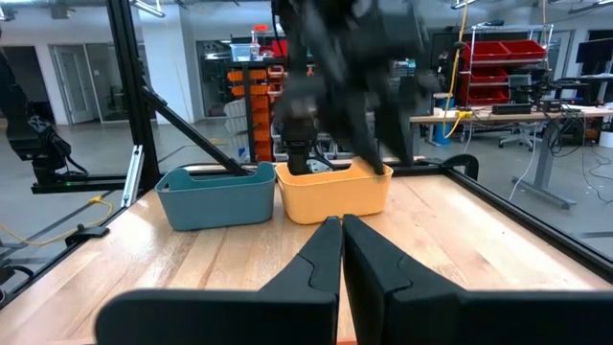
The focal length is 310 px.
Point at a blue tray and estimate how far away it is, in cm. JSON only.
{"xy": [212, 202], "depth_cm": 51.7}
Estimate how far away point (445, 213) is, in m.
0.567
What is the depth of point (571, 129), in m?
2.658
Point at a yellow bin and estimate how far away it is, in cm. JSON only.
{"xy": [335, 193], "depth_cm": 54.2}
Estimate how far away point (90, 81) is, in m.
5.058
